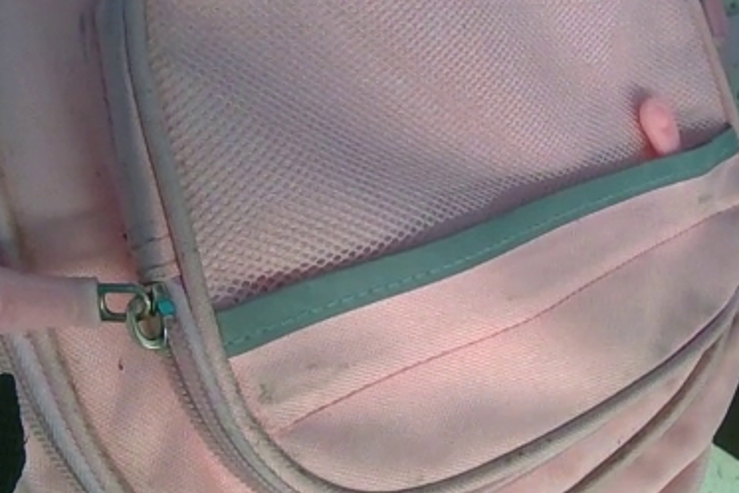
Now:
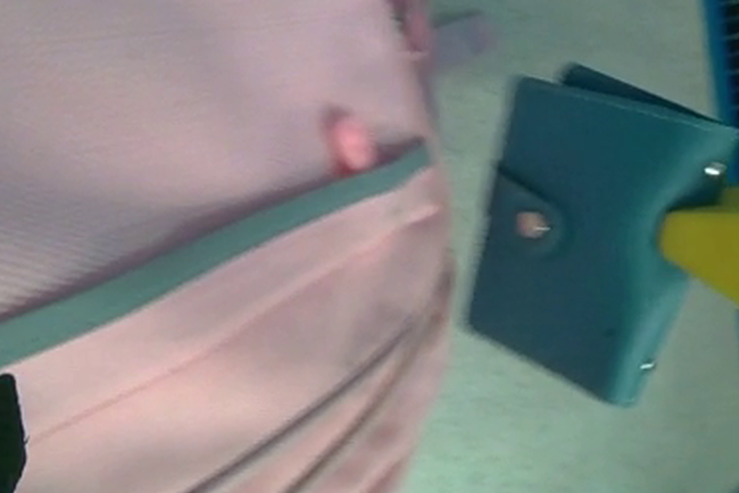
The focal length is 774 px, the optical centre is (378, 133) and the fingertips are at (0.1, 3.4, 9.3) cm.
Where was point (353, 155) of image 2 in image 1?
[661, 137]
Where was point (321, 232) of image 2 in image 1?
[633, 212]
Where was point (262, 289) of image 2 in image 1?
[579, 263]
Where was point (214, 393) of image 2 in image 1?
[537, 359]
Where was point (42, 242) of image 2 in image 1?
[385, 197]
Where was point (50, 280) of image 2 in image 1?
[394, 230]
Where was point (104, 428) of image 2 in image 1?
[442, 376]
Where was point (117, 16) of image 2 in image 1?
out of view
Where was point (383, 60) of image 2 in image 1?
[687, 42]
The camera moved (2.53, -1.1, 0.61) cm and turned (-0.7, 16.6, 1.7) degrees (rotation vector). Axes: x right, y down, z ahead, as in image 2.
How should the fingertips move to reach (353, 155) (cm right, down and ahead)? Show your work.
Same point in image 1: (661, 137)
Lens distortion: small
With the camera's turn undone = (661, 137) rotated by (0.7, -16.6, -1.7) degrees = (425, 123)
Parallax in x = 425 - 353 = 72 px
Pixels from centre = 425 - 378 = 47 px
Depth = (focal length * move right - pixels from centre * move ahead) / parallax = (774 * 2.53 - 47 * 0.61) / 72 = (1958.22 - 28.67) / 72 = 1929.55 / 72 = 26.8 cm
Right of the camera = (x - centre x) * depth / focal length = (353 - 378) * 26.8 / 774 = -0.9 cm
Down from the camera = (y - centre y) * depth / focal length = (155 - 133) * 26.8 / 774 = 0.8 cm
Offset = (right, down, depth) - fingertips = (-0.9, 0.8, 26.8) - (0.1, 3.4, 9.3) = (-1.0, -2.6, 17.5) cm
Between the fingers? no
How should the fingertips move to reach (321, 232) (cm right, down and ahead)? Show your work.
Same point in image 1: (633, 212)
Lens distortion: small
With the camera's turn undone = (633, 212) rotated by (0.7, -16.6, -1.7) degrees = (402, 195)
Parallax in x = 402 - 321 = 81 px
Pixels from centre = 402 - 378 = 24 px
Depth = (focal length * move right - pixels from centre * move ahead) / parallax = (774 * 2.53 - 24 * 0.61) / 81 = (1958.22 - 14.64) / 81 = 1943.58 / 81 = 24.0 cm
Right of the camera = (x - centre x) * depth / focal length = (321 - 378) * 24.0 / 774 = -1.8 cm
Down from the camera = (y - centre y) * depth / focal length = (232 - 133) * 24.0 / 774 = 3.1 cm
Offset = (right, down, depth) - fingertips = (-1.8, 3.1, 24.0) - (0.1, 3.4, 9.3) = (-1.9, -0.3, 14.7) cm
Between the fingers? no
